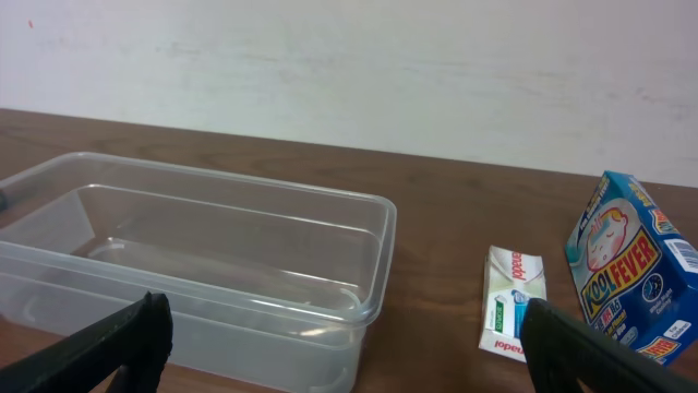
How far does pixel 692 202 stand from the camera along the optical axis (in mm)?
515

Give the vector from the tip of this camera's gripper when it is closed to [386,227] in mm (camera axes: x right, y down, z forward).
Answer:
(30, -11, 164)

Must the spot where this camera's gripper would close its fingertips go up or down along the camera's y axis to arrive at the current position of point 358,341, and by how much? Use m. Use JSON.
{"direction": "down", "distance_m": 0.049}

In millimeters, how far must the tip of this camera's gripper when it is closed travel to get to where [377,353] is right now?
207

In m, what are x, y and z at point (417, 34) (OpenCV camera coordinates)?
(0.106, -0.238, 0.522)

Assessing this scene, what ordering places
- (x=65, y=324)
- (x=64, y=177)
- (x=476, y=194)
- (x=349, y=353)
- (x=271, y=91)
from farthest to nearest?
1. (x=271, y=91)
2. (x=476, y=194)
3. (x=64, y=177)
4. (x=65, y=324)
5. (x=349, y=353)

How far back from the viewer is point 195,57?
0.602m

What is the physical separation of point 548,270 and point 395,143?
0.320 metres

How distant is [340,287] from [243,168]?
28.3 cm

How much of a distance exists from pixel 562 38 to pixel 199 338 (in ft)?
1.873

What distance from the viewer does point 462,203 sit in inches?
19.14

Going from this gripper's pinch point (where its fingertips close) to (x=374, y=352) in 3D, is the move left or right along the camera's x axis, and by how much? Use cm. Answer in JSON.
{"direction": "right", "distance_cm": 2.3}

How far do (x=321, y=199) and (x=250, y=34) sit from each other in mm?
395

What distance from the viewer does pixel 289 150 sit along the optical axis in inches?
24.04

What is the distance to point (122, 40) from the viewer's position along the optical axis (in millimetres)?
611

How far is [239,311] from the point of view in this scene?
0.666 ft

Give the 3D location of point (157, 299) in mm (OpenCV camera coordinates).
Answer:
(-48, 27, 89)

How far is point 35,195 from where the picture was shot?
29.9 centimetres

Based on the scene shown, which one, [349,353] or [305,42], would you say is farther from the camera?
[305,42]

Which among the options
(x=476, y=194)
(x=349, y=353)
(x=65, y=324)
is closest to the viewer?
(x=349, y=353)

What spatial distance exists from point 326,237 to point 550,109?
0.432 meters

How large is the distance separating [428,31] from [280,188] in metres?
0.362

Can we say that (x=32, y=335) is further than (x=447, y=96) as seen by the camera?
No

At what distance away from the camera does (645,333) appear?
24.2 centimetres

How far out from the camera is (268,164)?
56.0 centimetres

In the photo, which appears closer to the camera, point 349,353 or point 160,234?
point 349,353

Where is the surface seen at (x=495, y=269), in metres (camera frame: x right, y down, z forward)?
(0.140, 0.069, 0.329)
